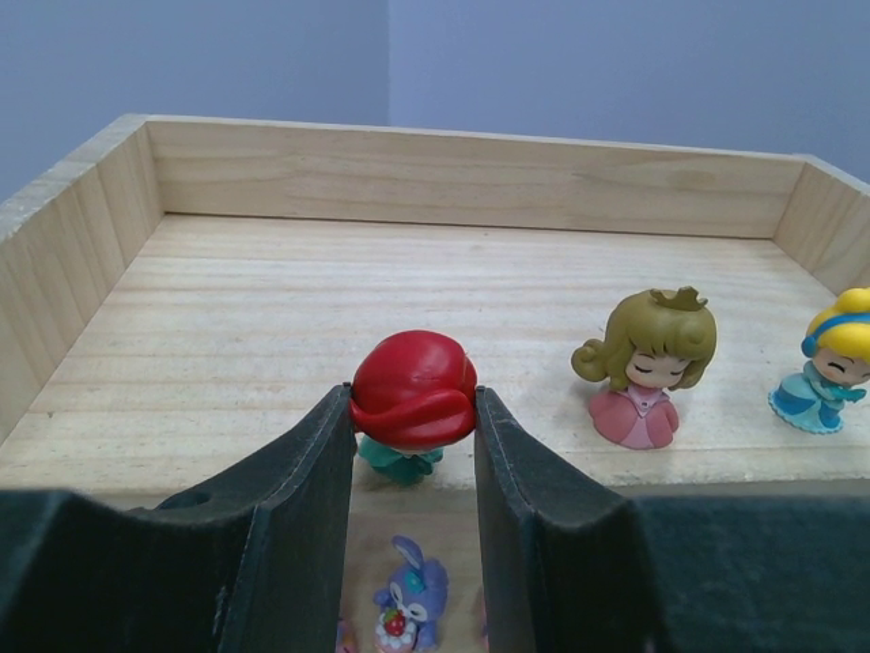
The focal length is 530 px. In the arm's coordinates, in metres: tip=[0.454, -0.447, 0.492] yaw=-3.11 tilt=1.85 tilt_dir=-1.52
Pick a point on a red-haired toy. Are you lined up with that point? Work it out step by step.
Red-haired toy: pixel (412, 395)
Going straight down, the gripper lands at: (415, 400)
Gap right in the image ≈ -0.001 m
Gap up in the image ≈ -0.013 m
Image right, in the arm's axes = (cos(yaw), sin(yaw)) = (cos(-3.11), sin(-3.11)) = (-1.000, -0.032)
Image up, in the arm's axes = (-sin(yaw), cos(yaw)) = (0.032, -1.000)
Move = gap right × image right + gap up × image up = -0.001 × (-1.000, -0.032) + (-0.013) × (0.032, -1.000) = (0.001, 0.013) m
Goal = tip + move = (0.454, -0.447) + (0.001, 0.013) = (0.455, -0.434) m
Distance to move = √(0.001² + 0.013²) = 0.013 m
Lined up (within 0.02 m)? 0.013 < 0.02, so yes
